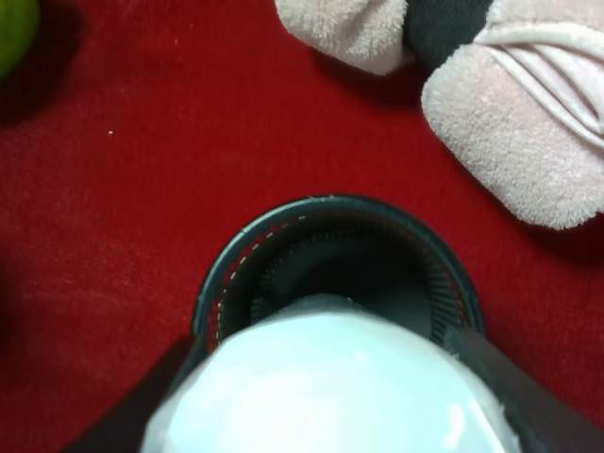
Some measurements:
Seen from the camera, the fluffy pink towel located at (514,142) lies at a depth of 8.2in.
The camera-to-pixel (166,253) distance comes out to 10.9in.
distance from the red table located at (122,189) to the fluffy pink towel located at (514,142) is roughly 7.1in
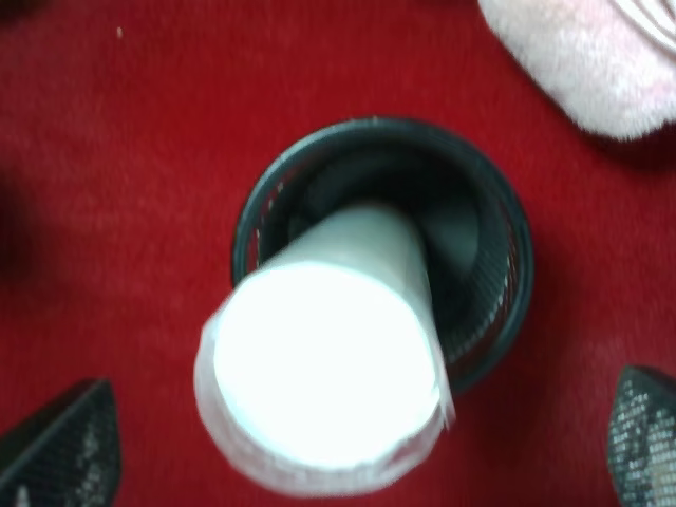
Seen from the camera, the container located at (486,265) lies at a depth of 9.1in.
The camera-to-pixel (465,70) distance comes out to 10.4in.
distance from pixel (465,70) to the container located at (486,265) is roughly 3.4in
